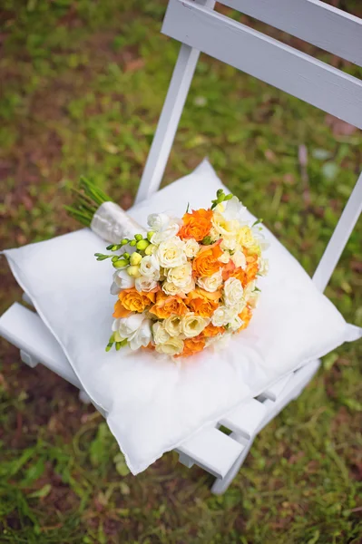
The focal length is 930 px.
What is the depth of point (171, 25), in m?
1.520
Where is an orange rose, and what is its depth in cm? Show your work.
Pixel: (132, 302)
Opposite edges: (114, 308), (154, 294)
Size in the image = √((154 - 114)² + (308 - 294)²) = 42 px
Physical size ≈ 5.8 cm
Distance = focal length × physical size / size in the image = 930 × 5.8 / 42 = 128.4 cm
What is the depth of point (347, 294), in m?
2.081
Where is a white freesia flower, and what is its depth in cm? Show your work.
Pixel: (133, 330)
Opposite edges: (115, 319), (150, 340)
Size in the image = √((150 - 115)² + (340 - 319)²) = 41 px
Physical size ≈ 5.6 cm
Distance = focal length × physical size / size in the image = 930 × 5.6 / 41 = 127.0 cm
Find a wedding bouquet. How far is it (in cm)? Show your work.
Pixel: (180, 275)
Opposite edges: (96, 255), (258, 293)
Size in the image = √((258 - 96)² + (293 - 255)²) = 166 px
Physical size ≈ 23.0 cm
Distance = focal length × physical size / size in the image = 930 × 23.0 / 166 = 128.9 cm
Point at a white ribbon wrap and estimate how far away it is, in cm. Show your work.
Pixel: (114, 223)
Opposite edges: (93, 216), (145, 235)
Size in the image = √((145 - 93)² + (235 - 216)²) = 55 px
Physical size ≈ 8.7 cm
Distance = focal length × physical size / size in the image = 930 × 8.7 / 55 = 147.1 cm
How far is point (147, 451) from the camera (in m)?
1.298
